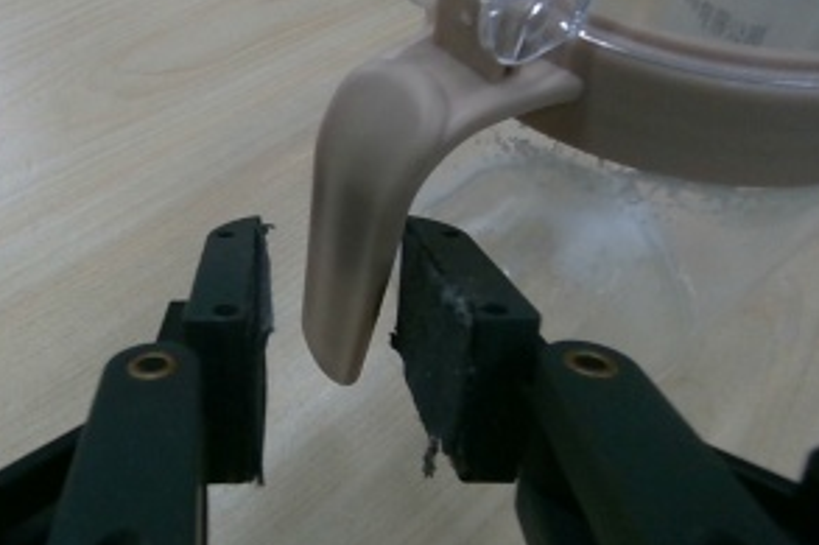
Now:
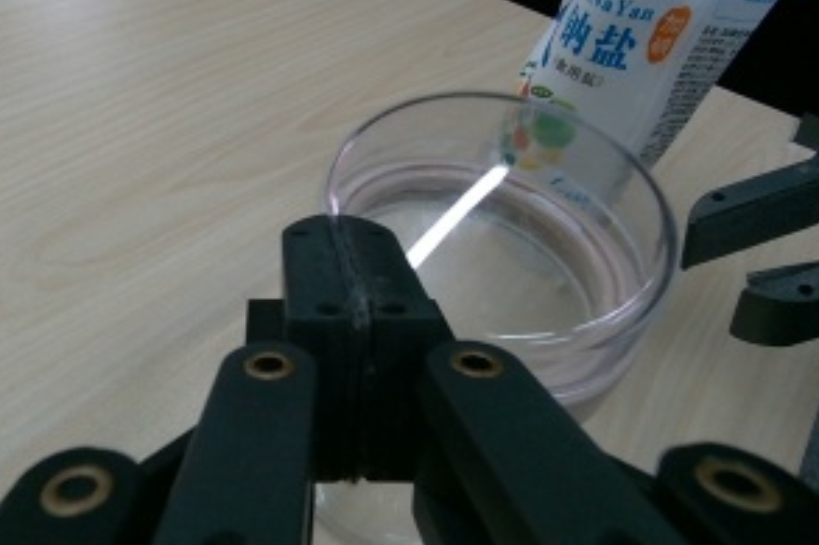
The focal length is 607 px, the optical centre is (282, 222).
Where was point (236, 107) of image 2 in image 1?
out of view
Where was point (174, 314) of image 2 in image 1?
[266, 124]
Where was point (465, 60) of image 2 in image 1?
out of view
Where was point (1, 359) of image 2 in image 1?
[74, 164]
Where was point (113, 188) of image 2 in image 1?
[201, 0]
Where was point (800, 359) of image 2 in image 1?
out of view
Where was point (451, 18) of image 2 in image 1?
out of view
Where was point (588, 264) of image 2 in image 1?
moved
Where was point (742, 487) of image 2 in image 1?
on the gripper
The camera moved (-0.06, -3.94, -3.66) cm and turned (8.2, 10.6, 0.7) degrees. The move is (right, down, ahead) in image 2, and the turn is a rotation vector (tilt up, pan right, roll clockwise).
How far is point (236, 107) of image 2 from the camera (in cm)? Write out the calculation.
Same point in image 1: out of view, so can't triangulate
Estimated depth ~ 34.7 cm
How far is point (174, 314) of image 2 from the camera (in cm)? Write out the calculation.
Same point in image 1: (266, 124)
Lens distortion: small
With the camera's turn undone = (266, 124) rotated by (-8.2, -10.6, -0.7) degrees = (152, 212)
Disparity in y = 212 - 314 = -102 px
Pixels from centre = 212 - 222 = -10 px
Depth = (focal length * move down - pixels from centre * move ahead) / disparity = (607 * (-3.94) - (-10) * (-3.66)) / (-102) = (-2391.58 - 36.6) / (-102) = -2428.18 / (-102) = 23.8 cm
